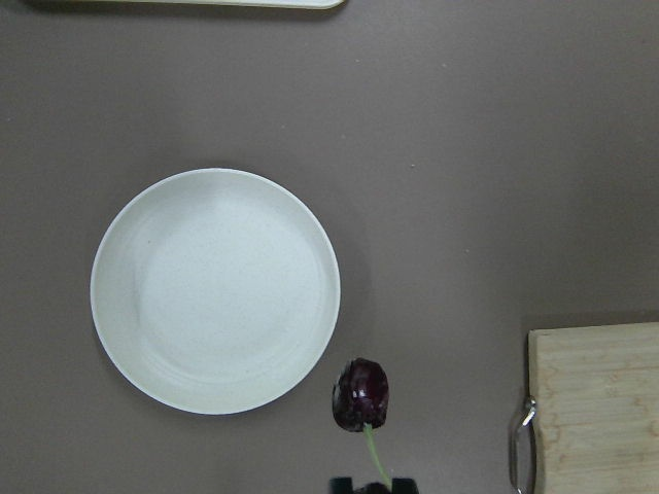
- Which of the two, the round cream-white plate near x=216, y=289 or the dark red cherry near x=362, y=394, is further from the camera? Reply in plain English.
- Out of the round cream-white plate near x=216, y=289 and the dark red cherry near x=362, y=394, the one further from the camera is the round cream-white plate.
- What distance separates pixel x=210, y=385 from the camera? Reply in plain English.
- Measured from the camera, pixel x=210, y=385 is 0.402 metres away.
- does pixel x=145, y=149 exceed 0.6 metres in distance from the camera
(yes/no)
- No
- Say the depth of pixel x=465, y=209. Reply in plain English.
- Pixel x=465, y=209 is at a depth of 0.434 metres.
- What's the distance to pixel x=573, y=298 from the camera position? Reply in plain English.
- The z-distance from the camera to pixel x=573, y=298 is 0.446 metres.
